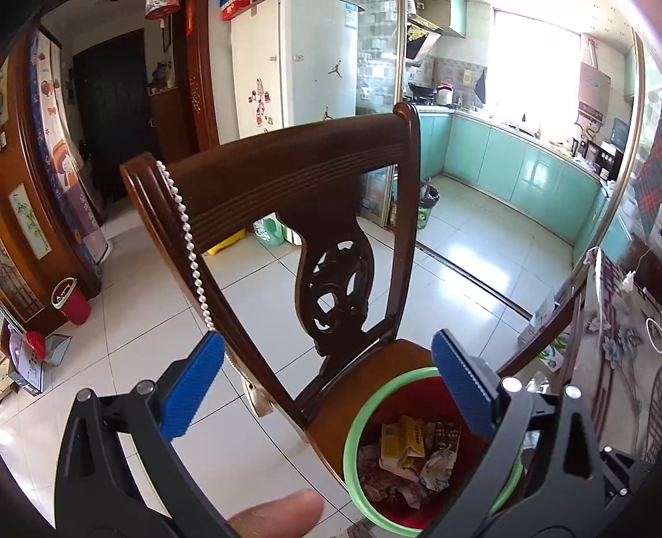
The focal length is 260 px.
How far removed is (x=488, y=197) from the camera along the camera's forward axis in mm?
2205

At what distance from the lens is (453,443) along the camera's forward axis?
313 millimetres

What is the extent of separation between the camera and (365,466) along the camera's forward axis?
32.9 centimetres

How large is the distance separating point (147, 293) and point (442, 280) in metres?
1.762

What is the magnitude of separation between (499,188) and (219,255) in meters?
2.583

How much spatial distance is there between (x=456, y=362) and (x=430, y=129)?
236.1cm

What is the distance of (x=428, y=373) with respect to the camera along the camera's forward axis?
0.304 metres

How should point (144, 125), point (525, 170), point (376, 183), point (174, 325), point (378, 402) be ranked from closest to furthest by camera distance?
point (378, 402) → point (174, 325) → point (376, 183) → point (525, 170) → point (144, 125)

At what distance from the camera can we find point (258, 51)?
2.988ft

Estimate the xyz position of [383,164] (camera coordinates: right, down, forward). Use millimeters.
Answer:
(79, -142, 354)

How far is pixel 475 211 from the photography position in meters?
1.970

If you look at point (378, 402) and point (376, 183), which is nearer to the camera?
point (378, 402)

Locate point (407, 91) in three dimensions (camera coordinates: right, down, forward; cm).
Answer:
(78.5, -170.2, 208.8)

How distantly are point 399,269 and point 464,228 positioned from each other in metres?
1.566

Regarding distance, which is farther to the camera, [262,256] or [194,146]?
[194,146]

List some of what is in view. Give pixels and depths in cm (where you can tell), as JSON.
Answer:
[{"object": "yellow packet", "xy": [403, 440], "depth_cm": 33.6}, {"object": "dark wooden chair", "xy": [289, 174], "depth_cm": 25.4}, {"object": "bead string", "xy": [188, 248]}]

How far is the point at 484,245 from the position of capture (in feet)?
5.275

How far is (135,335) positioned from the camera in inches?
40.59
